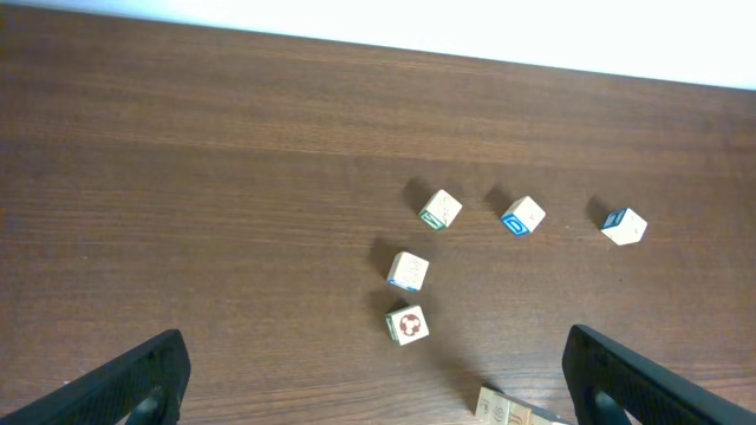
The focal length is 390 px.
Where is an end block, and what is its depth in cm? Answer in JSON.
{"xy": [625, 224], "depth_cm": 45.2}
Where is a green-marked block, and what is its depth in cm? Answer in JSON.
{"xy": [440, 209], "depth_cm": 40.9}
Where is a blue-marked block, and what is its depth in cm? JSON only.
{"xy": [522, 215], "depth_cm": 42.7}
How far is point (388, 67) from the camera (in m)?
0.477
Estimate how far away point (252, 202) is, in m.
0.402
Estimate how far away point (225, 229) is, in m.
0.389
